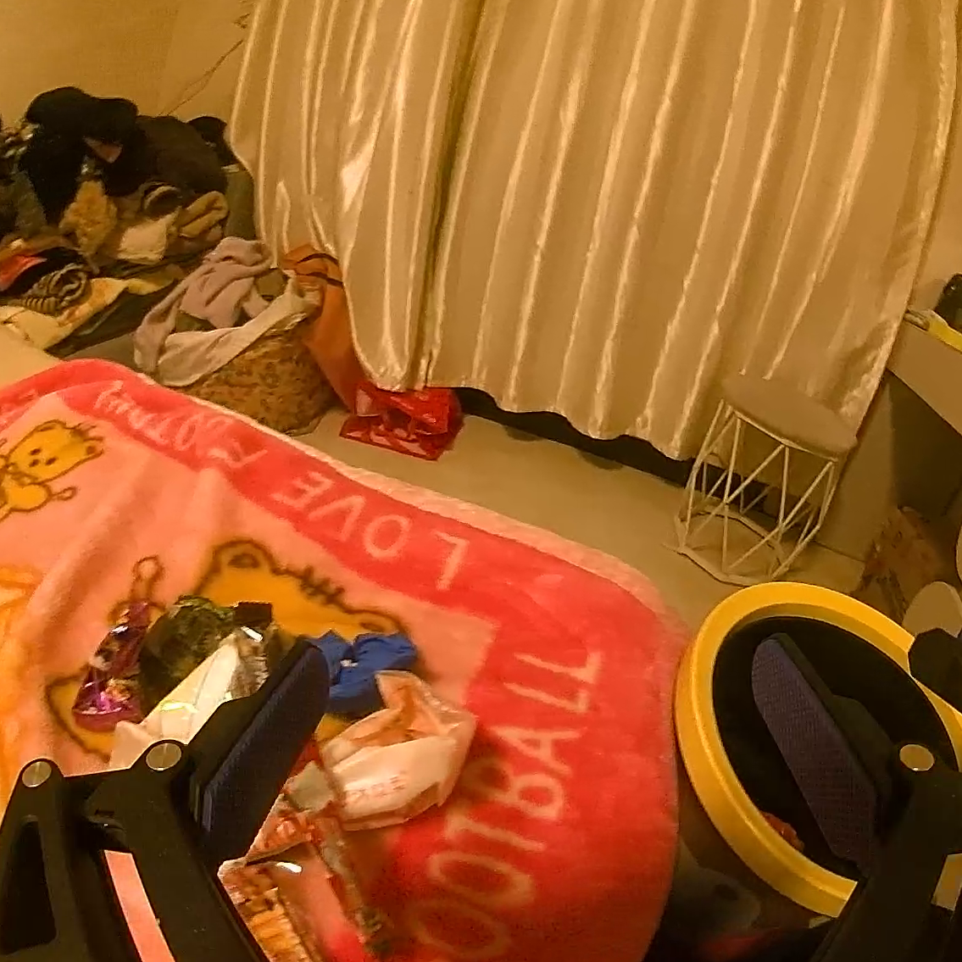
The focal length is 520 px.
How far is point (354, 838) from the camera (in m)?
0.19
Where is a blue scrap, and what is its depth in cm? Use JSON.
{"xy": [366, 667], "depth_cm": 24.8}
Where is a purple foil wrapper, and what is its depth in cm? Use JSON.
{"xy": [116, 671], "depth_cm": 19.2}
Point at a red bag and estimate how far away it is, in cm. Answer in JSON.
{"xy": [404, 417], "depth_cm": 146.9}
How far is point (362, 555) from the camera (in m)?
0.35
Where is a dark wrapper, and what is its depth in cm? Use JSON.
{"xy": [197, 637], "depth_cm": 24.6}
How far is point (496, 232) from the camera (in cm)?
126.8
